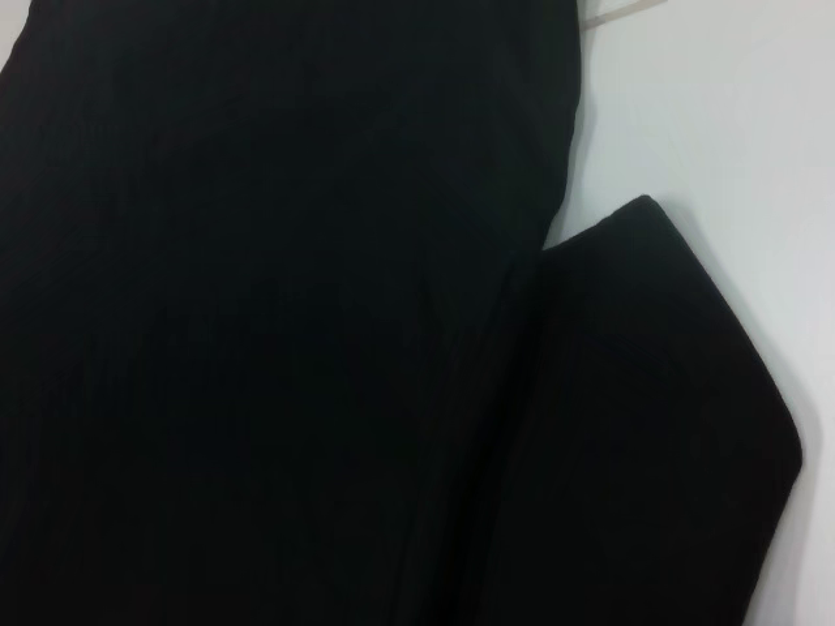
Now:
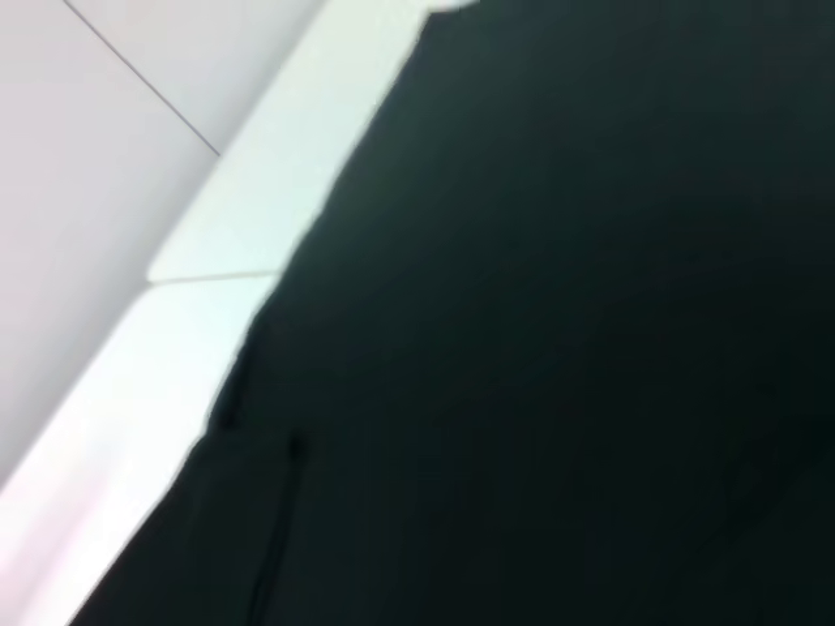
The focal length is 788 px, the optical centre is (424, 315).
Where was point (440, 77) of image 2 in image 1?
[44, 47]
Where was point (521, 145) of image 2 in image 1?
[110, 99]
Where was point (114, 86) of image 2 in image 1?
out of view
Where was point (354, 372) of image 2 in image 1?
out of view
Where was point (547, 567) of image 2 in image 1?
[121, 464]
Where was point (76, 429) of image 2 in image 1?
out of view
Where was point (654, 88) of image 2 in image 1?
[212, 30]
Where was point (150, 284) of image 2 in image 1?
out of view
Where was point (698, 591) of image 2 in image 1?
[226, 442]
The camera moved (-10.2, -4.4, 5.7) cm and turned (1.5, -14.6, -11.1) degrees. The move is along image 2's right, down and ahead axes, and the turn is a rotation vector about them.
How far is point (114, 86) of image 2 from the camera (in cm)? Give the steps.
Same point in image 1: out of view, so can't triangulate
Depth ≈ 79.5 cm
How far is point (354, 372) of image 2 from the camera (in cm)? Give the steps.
Same point in image 1: out of view, so can't triangulate
Depth ≈ 47.1 cm
